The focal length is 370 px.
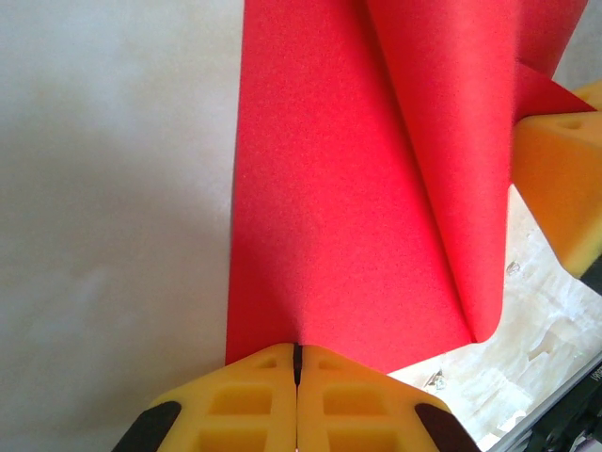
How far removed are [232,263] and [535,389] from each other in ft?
0.822

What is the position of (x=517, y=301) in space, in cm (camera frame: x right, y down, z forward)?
(9.9, 3.2, 16.3)

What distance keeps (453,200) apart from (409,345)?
0.055 m

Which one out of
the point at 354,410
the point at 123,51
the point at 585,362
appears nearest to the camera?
the point at 123,51

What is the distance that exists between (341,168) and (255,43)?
3.0 centimetres

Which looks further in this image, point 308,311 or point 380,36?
point 308,311

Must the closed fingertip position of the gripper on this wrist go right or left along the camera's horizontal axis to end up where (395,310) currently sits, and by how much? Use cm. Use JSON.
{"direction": "right", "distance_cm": 2.9}

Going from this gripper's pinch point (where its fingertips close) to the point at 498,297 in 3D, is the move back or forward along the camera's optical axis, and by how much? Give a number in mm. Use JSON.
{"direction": "forward", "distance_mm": 29}

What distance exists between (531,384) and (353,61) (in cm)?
24.2

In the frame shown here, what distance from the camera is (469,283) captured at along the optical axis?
0.373ft

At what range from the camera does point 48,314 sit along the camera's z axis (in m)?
0.059

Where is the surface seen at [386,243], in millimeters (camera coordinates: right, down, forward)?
(24, 4, 96)

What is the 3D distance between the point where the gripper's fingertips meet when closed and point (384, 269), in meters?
0.033

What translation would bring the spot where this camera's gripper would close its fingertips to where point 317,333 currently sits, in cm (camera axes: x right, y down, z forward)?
(0.5, -0.7, 0.2)

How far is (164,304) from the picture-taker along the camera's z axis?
2.73 inches

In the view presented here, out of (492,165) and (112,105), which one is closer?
(112,105)

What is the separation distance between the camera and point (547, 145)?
9.1 centimetres

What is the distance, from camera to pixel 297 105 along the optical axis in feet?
0.225

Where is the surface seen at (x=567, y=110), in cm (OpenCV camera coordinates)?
(7.2, -3.1, 9.6)

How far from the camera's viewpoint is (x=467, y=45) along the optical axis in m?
0.065

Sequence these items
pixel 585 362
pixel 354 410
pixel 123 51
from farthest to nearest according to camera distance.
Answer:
pixel 585 362 > pixel 354 410 > pixel 123 51

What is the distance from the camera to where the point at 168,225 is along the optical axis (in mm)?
64

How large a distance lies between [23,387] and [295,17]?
3.02 inches

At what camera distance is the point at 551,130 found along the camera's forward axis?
9.1 centimetres

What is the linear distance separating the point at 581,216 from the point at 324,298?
0.208ft

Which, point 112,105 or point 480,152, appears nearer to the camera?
point 112,105

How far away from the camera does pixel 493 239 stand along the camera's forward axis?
3.99 inches
